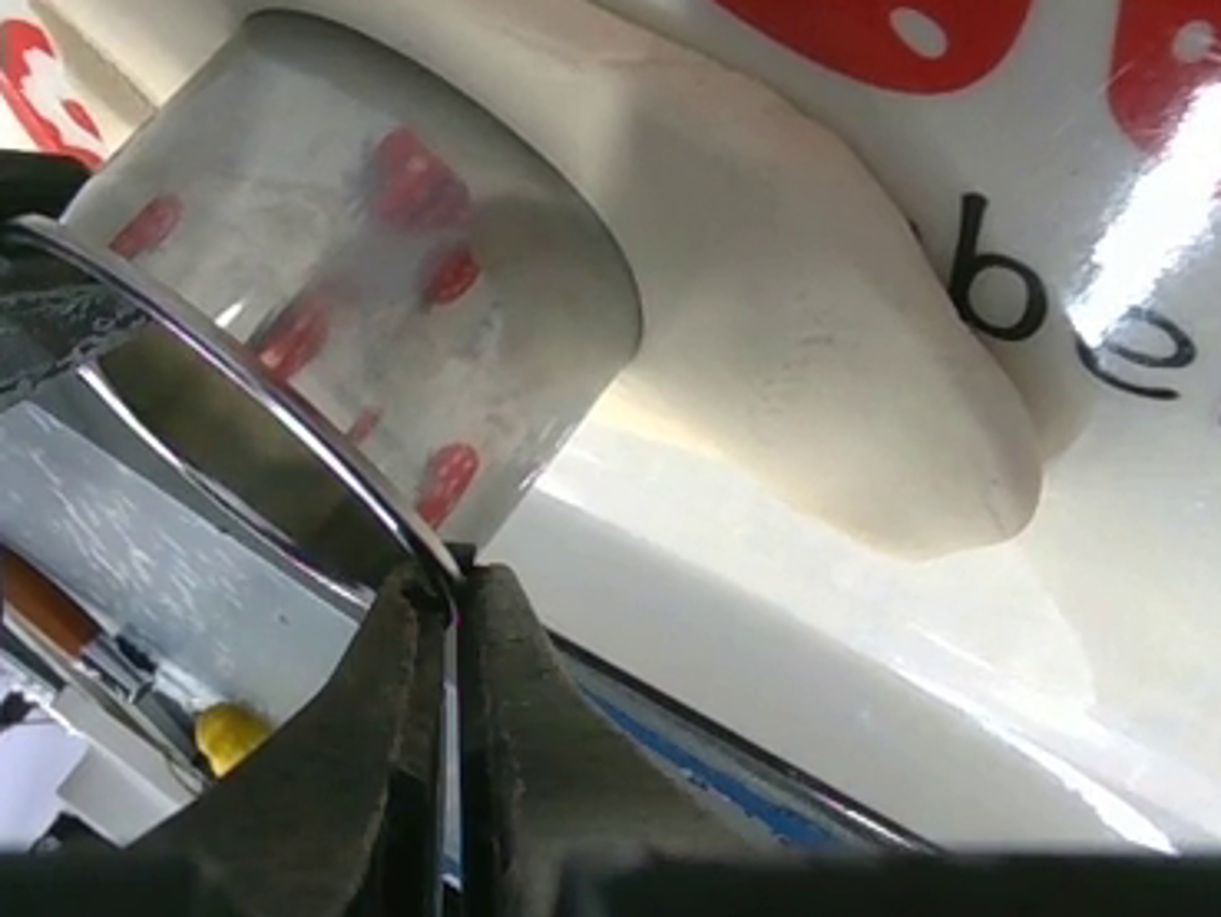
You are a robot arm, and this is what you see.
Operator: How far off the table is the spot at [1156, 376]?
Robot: 0.000 m
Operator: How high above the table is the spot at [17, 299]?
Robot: 0.040 m
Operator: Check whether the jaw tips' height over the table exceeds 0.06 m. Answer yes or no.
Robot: no
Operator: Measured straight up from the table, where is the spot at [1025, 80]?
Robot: 0.000 m
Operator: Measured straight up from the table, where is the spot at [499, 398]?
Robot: 0.022 m
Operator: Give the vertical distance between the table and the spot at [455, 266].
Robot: 0.017 m
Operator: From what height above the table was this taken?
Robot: 0.072 m
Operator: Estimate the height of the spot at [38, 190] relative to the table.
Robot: 0.029 m
